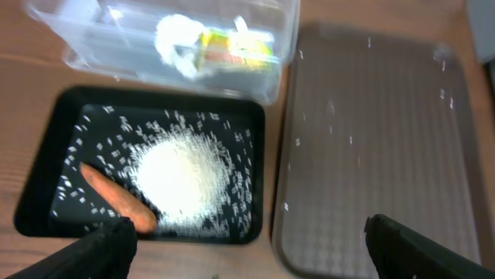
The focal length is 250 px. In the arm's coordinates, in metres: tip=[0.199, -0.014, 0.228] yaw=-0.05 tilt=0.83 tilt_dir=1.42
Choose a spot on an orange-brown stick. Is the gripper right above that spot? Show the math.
Orange-brown stick: at (128, 205)
Spot straight below the gripper: (227, 233)
Gap right in the image ≈ -0.120 m
Gap up in the image ≈ 0.029 m
Image right, in the arm's axes = (cos(yaw), sin(yaw)) = (cos(-0.05), sin(-0.05)) = (0.999, -0.050)
Image up, in the arm's axes = (-sin(yaw), cos(yaw)) = (0.050, 0.999)
Move = gap right × image right + gap up × image up = -0.120 × (0.999, -0.050) + 0.029 × (0.050, 0.999) = (-0.118, 0.035) m
Target = tip + move = (0.199, -0.014) + (-0.118, 0.035) = (0.081, 0.021) m
Length of the move = √((-0.118)² + 0.035²) = 0.123 m
Lined up (within 0.02 m)? 0.123 ≥ 0.02, so no
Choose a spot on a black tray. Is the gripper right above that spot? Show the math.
Black tray: at (52, 215)
Spot straight below the gripper: (227, 233)
Gap right in the image ≈ -0.217 m
Gap up in the image ≈ 0.017 m
Image right, in the arm's axes = (cos(yaw), sin(yaw)) = (cos(-0.05), sin(-0.05)) = (0.999, -0.050)
Image up, in the arm's axes = (-sin(yaw), cos(yaw)) = (0.050, 0.999)
Move = gap right × image right + gap up × image up = -0.217 × (0.999, -0.050) + 0.017 × (0.050, 0.999) = (-0.216, 0.028) m
Target = tip + move = (0.199, -0.014) + (-0.216, 0.028) = (-0.017, 0.014) m
Length of the move = √((-0.216)² + 0.028²) = 0.218 m
Lined up (within 0.02 m)? 0.218 ≥ 0.02, so no
